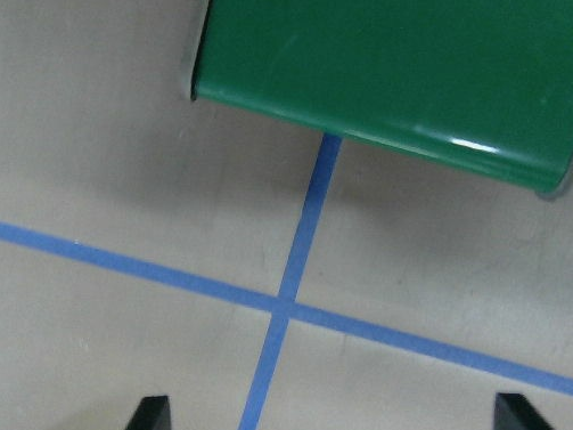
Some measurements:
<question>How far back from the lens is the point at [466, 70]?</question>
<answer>roughly 20.9 centimetres</answer>
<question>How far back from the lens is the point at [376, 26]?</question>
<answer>roughly 20.7 centimetres</answer>
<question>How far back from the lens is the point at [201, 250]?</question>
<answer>roughly 28.0 centimetres</answer>
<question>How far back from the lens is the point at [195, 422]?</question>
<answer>roughly 30.1 centimetres</answer>
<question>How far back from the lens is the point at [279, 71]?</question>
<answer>roughly 21.0 centimetres</answer>
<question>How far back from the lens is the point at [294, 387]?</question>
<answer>roughly 29.6 centimetres</answer>
